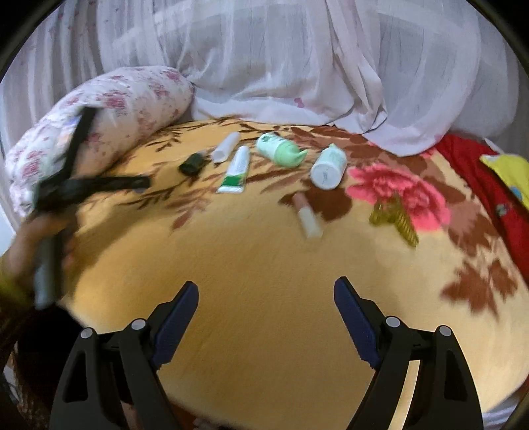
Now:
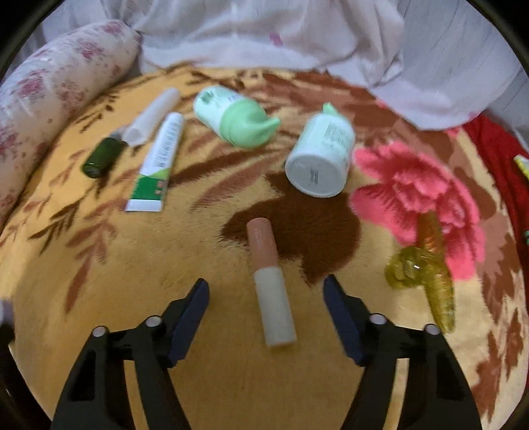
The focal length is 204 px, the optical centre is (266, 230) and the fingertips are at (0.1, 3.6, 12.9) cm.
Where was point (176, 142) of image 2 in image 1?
[247, 161]
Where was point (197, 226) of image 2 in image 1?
[265, 199]
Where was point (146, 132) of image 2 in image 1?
[227, 155]
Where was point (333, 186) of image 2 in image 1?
[335, 181]
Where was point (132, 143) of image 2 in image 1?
[216, 160]
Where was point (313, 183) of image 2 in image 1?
[325, 180]
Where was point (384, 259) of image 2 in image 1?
[367, 215]
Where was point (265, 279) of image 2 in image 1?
[304, 211]
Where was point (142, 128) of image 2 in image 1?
[225, 151]
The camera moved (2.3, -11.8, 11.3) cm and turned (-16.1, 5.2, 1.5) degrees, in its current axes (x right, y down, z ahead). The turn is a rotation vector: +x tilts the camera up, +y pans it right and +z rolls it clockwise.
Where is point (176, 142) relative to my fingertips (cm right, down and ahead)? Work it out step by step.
Same point in image 1: (247, 161)
Lens distortion: too large to triangulate
Depth by eye: about 17.3 cm
Right of the camera: about -8.9 cm
Down from the camera: about -8.6 cm
From the fingertips = (right, down, depth) - fingertips = (-8.9, -8.6, 17.3) - (0.1, 3.6, 12.9) = (-9.0, -12.2, 4.4) cm
Between the fingers? no
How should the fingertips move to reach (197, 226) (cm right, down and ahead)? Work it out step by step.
Same point in image 1: (265, 199)
Lens distortion: small
Without the rotation = (265, 199) rotated by (16.1, -5.2, -1.5) degrees = (244, 136)
Parallax in y = 136 - 226 = -90 px
Pixels from centre = 136 - 230 = -94 px
Depth = (focal length * move down - pixels from centre * move ahead) / parallax = (204 * (-11.8) - (-94) * 11.3) / (-90) = (-2407.2 - (-1062.2)) / (-90) = -1345 / (-90) = 14.9 cm
Right of the camera: about -5.3 cm
Down from the camera: about -0.3 cm
From the fingertips = (right, down, depth) - fingertips = (-5.3, -0.3, 14.9) - (0.1, 3.6, 12.9) = (-5.4, -3.9, 2.0) cm
Between the fingers? no
